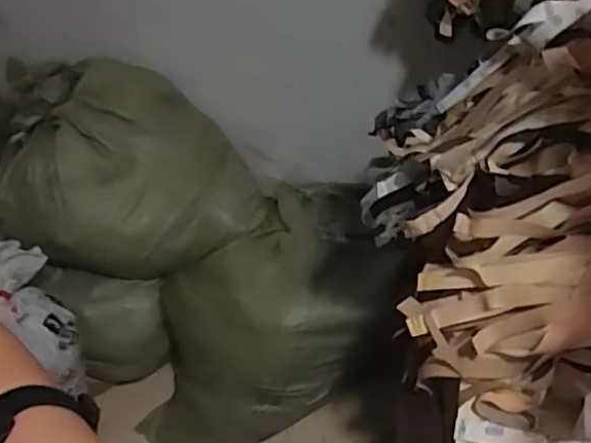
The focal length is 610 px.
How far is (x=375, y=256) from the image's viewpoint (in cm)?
149.2

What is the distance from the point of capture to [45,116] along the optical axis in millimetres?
1364

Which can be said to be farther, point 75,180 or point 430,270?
point 75,180

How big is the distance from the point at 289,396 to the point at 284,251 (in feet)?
1.00

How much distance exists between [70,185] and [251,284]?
1.376ft

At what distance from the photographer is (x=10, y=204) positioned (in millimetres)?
1379

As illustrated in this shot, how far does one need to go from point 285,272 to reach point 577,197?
0.72 metres

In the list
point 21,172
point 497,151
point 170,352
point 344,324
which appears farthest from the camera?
point 170,352

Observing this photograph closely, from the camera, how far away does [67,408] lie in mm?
340

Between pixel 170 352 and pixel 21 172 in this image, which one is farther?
pixel 170 352

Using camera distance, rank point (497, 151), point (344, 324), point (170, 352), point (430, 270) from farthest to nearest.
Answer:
1. point (170, 352)
2. point (344, 324)
3. point (430, 270)
4. point (497, 151)

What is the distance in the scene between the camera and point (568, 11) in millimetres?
648

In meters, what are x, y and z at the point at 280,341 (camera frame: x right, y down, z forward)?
(-0.029, 0.238, 1.215)

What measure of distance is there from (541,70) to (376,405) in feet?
3.24

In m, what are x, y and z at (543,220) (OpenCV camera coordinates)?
(0.282, -0.001, 0.674)

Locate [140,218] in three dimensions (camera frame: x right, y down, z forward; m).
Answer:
(-0.323, -0.006, 1.320)

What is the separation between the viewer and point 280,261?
129.6 centimetres

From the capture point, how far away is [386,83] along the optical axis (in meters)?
1.38

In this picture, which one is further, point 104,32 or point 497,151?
point 104,32

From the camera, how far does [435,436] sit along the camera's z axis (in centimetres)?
139.8

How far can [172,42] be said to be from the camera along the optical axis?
58.53 inches

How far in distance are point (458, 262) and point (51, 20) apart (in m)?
1.27

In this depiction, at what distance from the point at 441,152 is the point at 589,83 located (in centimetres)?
18.3
